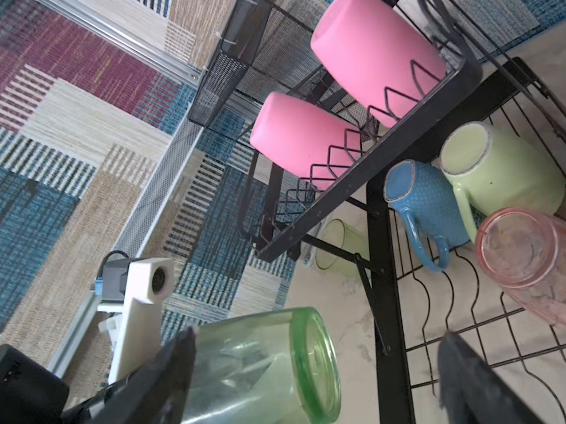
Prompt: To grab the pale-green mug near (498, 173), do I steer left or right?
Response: right

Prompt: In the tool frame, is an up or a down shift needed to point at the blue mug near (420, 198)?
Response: down

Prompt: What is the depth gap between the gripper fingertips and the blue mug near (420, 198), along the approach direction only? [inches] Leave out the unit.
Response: 10.1

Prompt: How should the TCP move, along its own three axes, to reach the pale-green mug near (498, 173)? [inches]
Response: right: 6.6, then down: 1.9, then forward: 8.0

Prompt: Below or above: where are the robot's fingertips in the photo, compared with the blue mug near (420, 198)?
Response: Below.

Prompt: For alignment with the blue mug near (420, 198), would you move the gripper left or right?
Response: right

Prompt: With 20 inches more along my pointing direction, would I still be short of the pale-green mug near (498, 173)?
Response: No.

